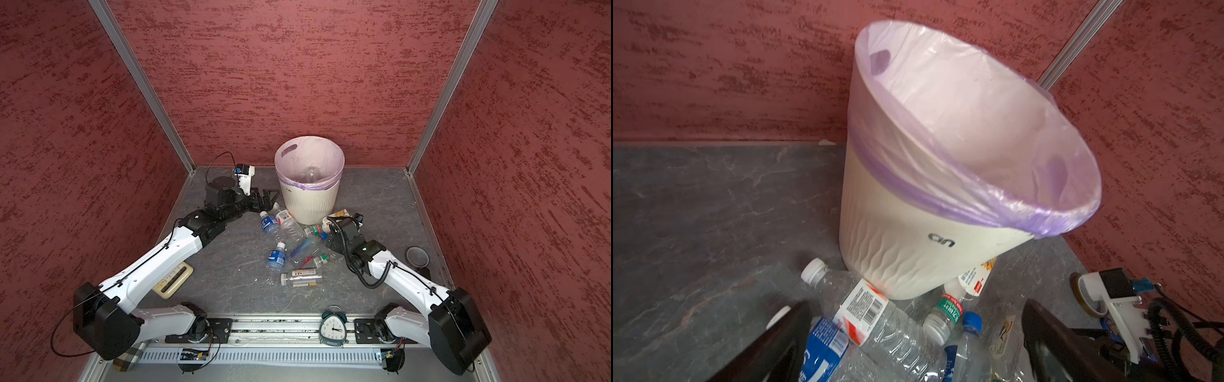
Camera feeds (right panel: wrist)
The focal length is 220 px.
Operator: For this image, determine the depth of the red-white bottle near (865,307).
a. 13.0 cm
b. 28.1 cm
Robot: b.
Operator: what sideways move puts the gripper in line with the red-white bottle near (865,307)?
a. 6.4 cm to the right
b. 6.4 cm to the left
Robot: b.
